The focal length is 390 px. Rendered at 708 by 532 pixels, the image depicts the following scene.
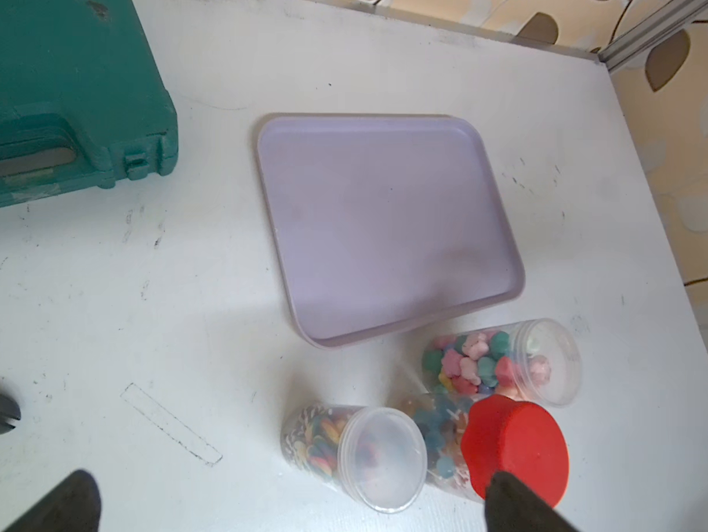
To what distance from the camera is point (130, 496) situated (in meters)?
0.253

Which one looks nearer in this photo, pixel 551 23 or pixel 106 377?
pixel 106 377

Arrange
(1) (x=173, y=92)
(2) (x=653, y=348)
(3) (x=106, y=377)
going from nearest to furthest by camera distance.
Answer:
1. (3) (x=106, y=377)
2. (1) (x=173, y=92)
3. (2) (x=653, y=348)

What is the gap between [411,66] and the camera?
52.0 centimetres

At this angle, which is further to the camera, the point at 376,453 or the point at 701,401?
the point at 701,401

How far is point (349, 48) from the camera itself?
0.473 m

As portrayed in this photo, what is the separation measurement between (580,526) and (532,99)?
0.527 m

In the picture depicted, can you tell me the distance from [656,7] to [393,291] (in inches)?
27.06

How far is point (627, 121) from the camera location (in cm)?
81.4

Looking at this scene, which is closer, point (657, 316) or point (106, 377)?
point (106, 377)

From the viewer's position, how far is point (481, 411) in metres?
0.291

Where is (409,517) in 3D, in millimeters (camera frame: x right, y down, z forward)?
(47, 214, 362)

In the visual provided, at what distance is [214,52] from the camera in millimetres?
379

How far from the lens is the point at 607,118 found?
2.398 ft

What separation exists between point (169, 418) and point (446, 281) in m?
0.310

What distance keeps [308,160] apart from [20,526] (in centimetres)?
36.8

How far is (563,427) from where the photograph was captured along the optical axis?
0.490 m

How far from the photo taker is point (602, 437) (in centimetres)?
51.8

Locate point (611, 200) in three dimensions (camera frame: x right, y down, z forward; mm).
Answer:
(383, -94, 667)

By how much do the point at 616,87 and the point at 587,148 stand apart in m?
0.247

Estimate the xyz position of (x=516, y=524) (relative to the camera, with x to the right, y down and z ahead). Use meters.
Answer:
(0.033, 0.051, 0.088)

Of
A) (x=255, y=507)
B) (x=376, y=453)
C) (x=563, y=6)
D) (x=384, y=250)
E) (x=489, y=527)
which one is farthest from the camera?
(x=563, y=6)

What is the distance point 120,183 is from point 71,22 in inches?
4.45
